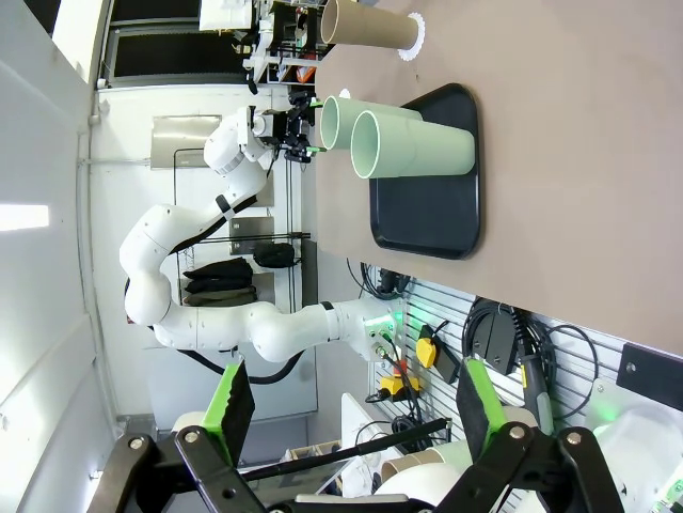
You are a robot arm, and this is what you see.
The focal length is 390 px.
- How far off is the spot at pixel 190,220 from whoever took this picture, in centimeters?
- It's roughly 86.1 centimeters from the lens.
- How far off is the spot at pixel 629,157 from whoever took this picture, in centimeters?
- It's roughly 29.0 centimeters from the lens.
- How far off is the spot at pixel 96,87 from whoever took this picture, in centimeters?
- It's roughly 356.5 centimeters from the lens.
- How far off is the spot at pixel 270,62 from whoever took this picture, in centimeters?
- It's roughly 294.9 centimeters from the lens.
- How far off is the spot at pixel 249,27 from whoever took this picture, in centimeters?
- It's roughly 269.1 centimeters from the lens.
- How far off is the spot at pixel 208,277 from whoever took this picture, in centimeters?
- It's roughly 388.7 centimeters from the lens.
